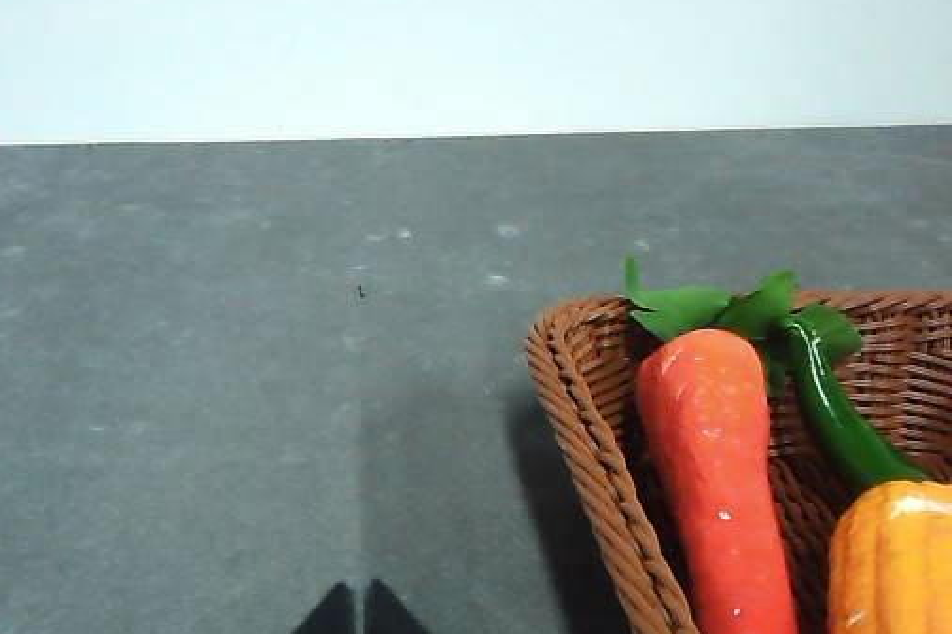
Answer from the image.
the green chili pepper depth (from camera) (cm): 28.6
